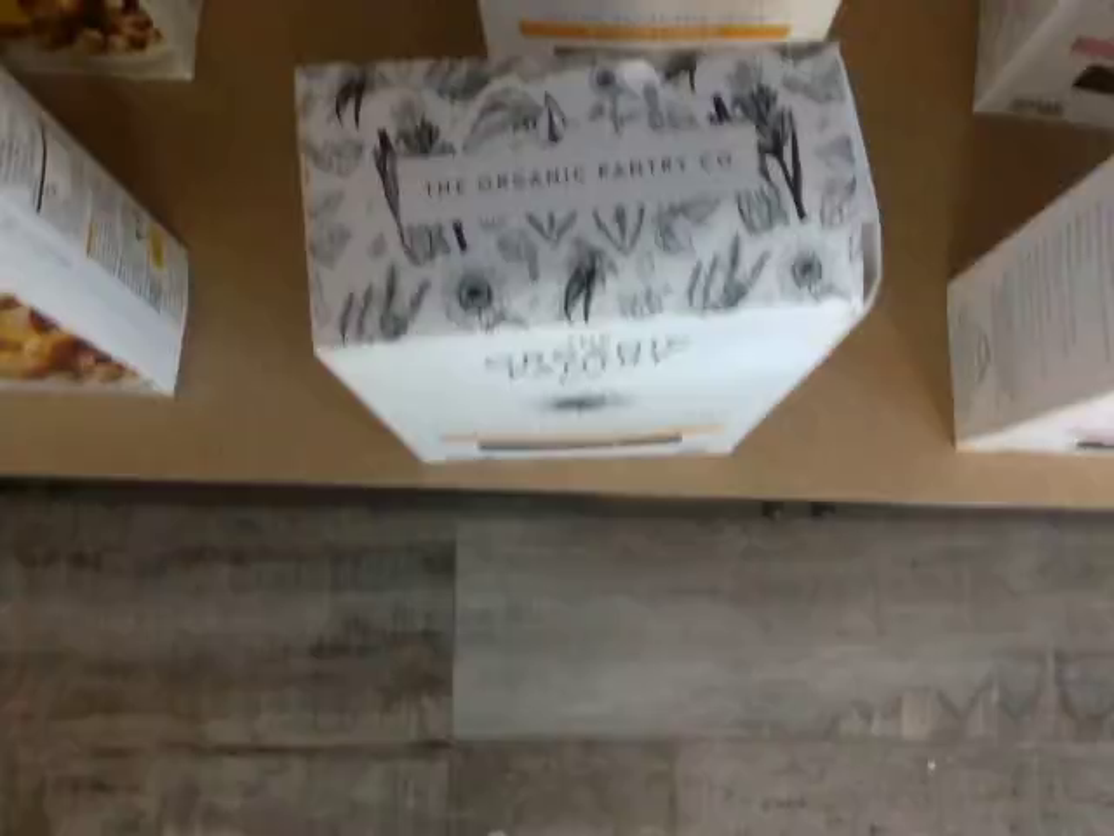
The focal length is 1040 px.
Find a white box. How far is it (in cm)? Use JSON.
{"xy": [578, 256], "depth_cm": 22.2}
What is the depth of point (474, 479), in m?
0.404
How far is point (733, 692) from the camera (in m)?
0.460
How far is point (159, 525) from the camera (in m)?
0.472
